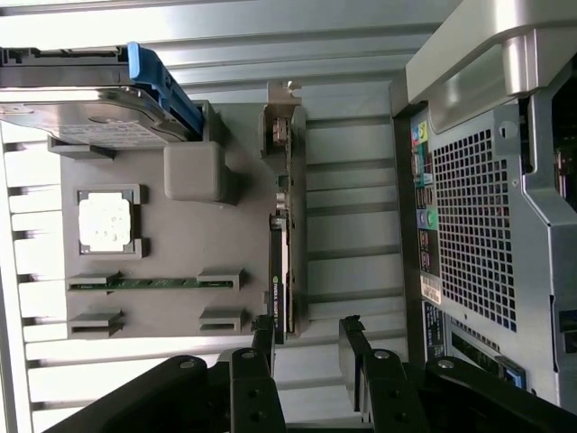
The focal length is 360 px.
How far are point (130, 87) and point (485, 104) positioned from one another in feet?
0.612

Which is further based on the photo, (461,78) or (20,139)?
(20,139)

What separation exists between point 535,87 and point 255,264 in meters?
0.237

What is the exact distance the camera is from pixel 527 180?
0.172 m

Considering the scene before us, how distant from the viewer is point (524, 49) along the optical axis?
16.1 centimetres

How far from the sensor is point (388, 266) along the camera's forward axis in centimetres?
32.6

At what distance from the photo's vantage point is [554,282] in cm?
15.8

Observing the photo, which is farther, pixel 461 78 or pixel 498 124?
pixel 461 78

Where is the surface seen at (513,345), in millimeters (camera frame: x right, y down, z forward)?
(122, 67, 189)

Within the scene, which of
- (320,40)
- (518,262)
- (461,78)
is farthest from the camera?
(320,40)

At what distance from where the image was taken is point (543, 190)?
17.2 centimetres

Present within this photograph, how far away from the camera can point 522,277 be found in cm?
17.7

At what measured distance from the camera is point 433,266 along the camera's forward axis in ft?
0.927

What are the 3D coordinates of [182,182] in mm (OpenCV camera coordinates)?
(-52, -19, 177)

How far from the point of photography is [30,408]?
330 mm

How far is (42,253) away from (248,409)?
32.8 centimetres

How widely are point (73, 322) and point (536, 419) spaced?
32.2 cm

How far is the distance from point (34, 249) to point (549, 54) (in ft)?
1.314

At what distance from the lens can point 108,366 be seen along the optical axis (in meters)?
0.329

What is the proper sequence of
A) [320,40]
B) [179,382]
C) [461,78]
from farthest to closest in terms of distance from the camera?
[320,40], [461,78], [179,382]

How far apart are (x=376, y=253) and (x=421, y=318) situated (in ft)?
0.224

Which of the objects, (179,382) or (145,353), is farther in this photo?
(145,353)

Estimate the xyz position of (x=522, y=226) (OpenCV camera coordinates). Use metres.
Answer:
(0.116, 0.003, 0.174)
